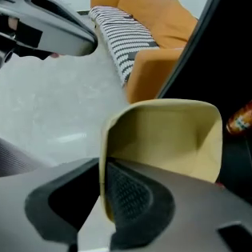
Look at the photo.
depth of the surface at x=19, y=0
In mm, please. ~43mm
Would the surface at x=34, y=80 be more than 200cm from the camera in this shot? no
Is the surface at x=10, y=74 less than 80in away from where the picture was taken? yes
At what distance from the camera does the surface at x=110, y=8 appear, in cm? ~115.7cm
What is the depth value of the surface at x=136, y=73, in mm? ~586mm
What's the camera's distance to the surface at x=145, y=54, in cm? ~50.4cm
